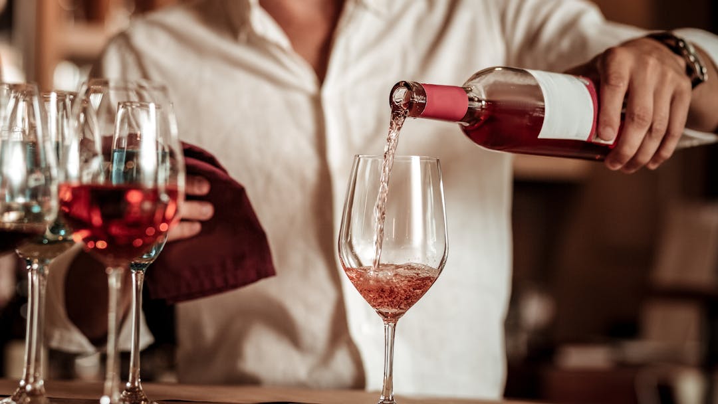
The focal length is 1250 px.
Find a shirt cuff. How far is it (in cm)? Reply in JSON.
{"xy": [65, 326], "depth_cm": 131.8}
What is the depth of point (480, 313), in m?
1.429
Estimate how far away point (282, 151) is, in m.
1.403
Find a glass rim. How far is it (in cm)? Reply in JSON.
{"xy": [123, 82], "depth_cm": 94.8}
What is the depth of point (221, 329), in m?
1.392
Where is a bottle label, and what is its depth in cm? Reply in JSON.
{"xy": [568, 107], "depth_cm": 109.6}
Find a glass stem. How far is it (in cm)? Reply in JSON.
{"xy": [34, 329], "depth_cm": 95.6}
